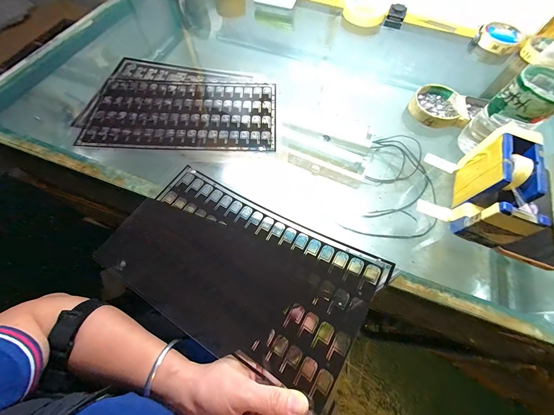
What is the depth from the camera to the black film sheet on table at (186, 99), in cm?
39.4
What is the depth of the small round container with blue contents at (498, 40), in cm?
51.0
